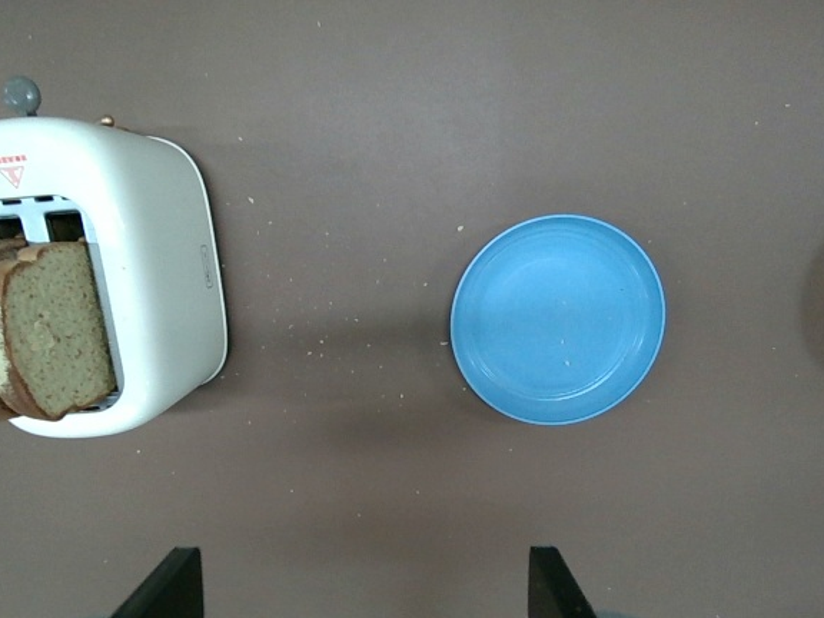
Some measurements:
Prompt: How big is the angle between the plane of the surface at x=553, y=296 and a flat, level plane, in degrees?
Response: 1°.

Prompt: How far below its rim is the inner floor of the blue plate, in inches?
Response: 0.6 inches.

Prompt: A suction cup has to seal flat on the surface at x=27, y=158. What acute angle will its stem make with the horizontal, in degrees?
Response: 86°.

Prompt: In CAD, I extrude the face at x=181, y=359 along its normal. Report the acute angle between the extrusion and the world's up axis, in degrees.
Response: 88°.

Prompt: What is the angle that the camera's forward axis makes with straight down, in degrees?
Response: 10°.

